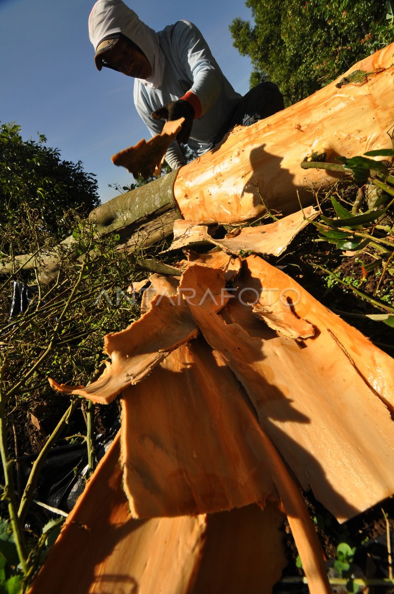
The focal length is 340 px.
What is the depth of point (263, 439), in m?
0.631
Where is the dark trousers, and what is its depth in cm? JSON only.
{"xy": [254, 107], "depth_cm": 150.8}
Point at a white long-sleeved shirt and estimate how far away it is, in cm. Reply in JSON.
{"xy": [184, 79], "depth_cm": 168.8}
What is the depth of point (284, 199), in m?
1.088
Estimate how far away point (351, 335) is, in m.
0.693
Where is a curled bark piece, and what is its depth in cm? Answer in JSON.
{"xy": [190, 439], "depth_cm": 61.6}
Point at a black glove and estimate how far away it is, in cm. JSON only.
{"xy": [176, 115], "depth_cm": 133.8}
